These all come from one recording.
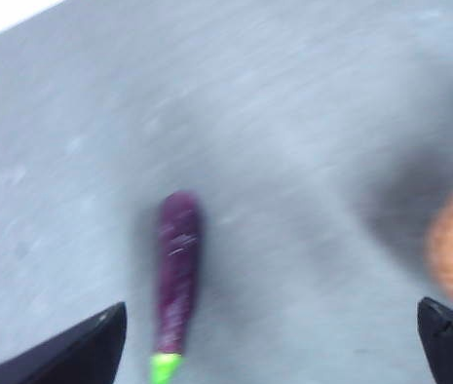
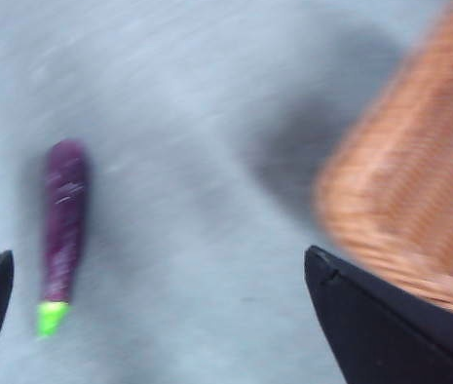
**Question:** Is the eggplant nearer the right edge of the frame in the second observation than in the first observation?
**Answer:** no

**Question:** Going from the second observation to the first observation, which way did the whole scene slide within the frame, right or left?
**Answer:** right

